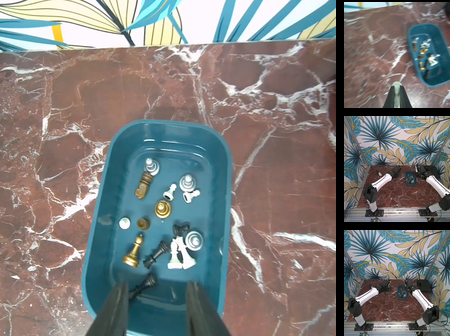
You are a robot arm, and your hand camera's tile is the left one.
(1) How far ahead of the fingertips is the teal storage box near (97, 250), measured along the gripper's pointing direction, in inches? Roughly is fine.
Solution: 5 inches ahead.
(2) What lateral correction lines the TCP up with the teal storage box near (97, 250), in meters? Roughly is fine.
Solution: Maybe 0.08 meters to the left.
